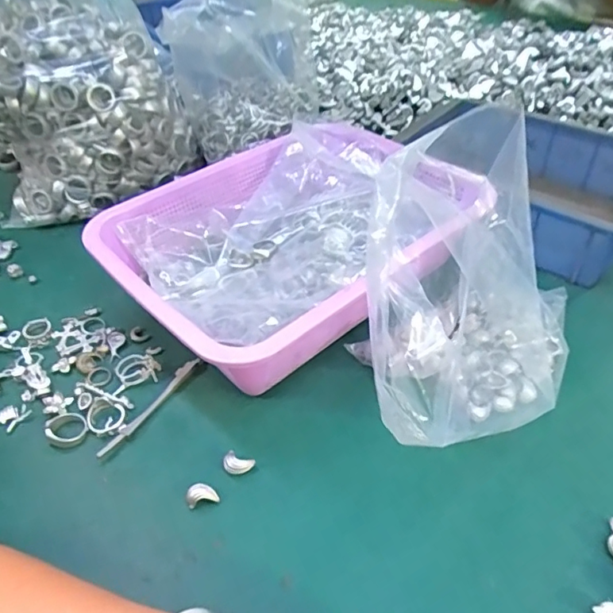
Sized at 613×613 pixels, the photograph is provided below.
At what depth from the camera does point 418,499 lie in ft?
1.09

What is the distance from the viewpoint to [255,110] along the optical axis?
582mm

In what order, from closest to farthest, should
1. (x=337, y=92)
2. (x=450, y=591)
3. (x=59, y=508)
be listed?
1. (x=450, y=591)
2. (x=59, y=508)
3. (x=337, y=92)

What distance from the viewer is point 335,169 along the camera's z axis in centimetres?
47.0

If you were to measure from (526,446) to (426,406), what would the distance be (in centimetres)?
7.9

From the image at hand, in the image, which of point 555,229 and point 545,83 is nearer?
point 555,229

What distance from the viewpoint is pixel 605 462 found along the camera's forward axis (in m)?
0.34

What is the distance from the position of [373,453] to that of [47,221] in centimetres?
42.6

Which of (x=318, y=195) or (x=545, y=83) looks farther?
(x=545, y=83)

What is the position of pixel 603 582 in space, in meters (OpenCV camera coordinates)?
(0.165, 0.154, 0.292)

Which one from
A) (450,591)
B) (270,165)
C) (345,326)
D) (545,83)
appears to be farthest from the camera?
(545,83)

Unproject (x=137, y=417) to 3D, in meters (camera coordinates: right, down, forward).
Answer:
(-0.122, 0.080, 0.379)

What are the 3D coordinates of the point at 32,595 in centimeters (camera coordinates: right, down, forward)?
(-12.9, 13.7, 24.7)

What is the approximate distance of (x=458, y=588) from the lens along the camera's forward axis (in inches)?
11.56

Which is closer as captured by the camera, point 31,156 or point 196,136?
point 31,156

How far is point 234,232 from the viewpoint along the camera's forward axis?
485 mm

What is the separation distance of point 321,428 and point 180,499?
10.6 centimetres

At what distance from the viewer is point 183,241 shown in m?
0.46

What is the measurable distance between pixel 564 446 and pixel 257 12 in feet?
1.70

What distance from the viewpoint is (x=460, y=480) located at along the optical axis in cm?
34.1

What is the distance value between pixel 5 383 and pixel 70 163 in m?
0.24

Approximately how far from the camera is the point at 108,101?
0.51 meters

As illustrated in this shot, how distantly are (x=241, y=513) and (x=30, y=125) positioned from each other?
41.1 centimetres
